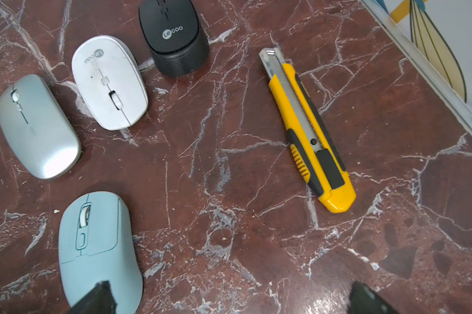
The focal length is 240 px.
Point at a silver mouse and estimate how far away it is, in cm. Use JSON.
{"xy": [43, 140], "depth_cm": 23.3}
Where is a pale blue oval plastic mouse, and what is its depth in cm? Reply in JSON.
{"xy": [96, 242], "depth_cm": 20.0}
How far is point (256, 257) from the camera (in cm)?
22.0
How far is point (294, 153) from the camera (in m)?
0.222
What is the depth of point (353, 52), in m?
0.247
